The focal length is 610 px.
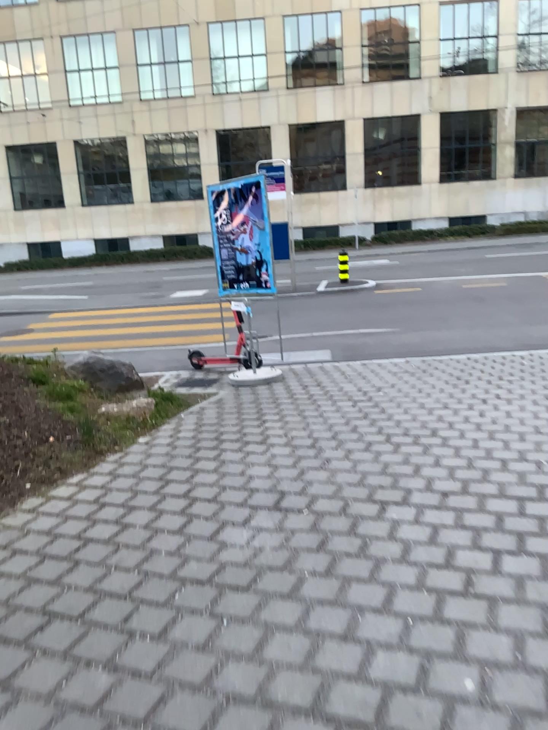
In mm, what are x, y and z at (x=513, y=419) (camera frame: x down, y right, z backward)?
(478, 1850, -4668)

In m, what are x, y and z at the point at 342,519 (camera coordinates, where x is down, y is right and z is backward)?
(0.87, 0.37, -3.26)

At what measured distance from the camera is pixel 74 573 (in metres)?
2.88

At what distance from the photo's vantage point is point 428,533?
3.02m

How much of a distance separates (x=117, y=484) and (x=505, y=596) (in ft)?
7.97

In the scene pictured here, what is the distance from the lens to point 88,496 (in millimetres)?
3760

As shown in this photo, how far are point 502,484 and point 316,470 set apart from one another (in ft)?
3.73

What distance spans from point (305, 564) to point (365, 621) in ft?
1.66

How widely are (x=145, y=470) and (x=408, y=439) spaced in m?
1.88

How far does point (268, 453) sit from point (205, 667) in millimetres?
2242

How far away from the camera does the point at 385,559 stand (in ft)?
9.22

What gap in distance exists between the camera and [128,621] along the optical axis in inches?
97.4

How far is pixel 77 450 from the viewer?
4.45 metres

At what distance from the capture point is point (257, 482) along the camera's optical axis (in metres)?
3.86

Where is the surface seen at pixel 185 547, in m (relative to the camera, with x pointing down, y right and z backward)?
(0.96, -0.44, -3.06)

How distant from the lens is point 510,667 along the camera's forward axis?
2.06m

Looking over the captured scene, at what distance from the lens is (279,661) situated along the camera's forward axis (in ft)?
7.14

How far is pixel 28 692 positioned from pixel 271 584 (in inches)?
40.4
